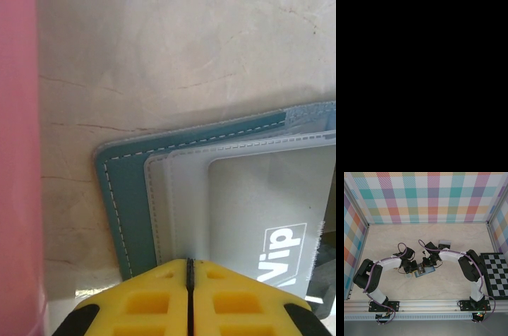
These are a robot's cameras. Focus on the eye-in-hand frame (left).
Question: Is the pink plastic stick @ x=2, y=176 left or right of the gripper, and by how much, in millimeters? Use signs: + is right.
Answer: -43

